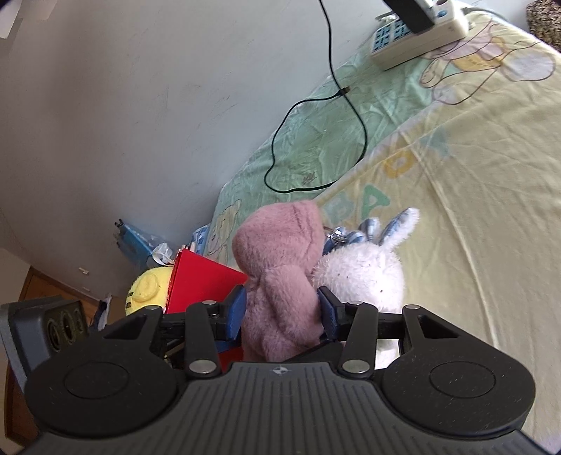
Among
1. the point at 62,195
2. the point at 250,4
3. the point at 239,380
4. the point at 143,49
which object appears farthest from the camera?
the point at 62,195

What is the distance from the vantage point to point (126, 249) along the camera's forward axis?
104.2 cm

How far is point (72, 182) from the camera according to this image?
2.524 feet

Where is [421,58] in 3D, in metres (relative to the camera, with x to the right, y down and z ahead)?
(0.186, -0.225, 0.258)

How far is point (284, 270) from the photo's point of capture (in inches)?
5.39

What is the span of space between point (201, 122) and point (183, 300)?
49.3 centimetres

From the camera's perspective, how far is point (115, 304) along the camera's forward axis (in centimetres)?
117.6

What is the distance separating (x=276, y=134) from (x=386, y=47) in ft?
1.09

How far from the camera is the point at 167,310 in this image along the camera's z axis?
0.23 meters

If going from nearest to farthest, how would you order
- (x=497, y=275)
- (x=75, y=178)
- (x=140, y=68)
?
1. (x=497, y=275)
2. (x=140, y=68)
3. (x=75, y=178)

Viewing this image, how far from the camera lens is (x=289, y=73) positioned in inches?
19.00

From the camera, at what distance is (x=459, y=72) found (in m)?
0.20

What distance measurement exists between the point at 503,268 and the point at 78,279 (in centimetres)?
247.7

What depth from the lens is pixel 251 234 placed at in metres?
0.16

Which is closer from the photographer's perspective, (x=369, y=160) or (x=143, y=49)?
(x=369, y=160)

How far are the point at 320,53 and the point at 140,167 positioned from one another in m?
0.61

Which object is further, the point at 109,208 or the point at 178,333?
the point at 109,208

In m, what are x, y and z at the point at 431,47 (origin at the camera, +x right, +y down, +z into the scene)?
(0.195, -0.235, 0.240)

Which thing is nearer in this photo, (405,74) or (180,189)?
(405,74)

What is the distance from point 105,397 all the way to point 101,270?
5.988ft

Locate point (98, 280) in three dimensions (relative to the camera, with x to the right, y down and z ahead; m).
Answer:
(-1.399, 0.405, 1.610)

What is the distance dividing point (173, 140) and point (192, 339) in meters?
0.68

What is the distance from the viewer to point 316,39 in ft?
1.36
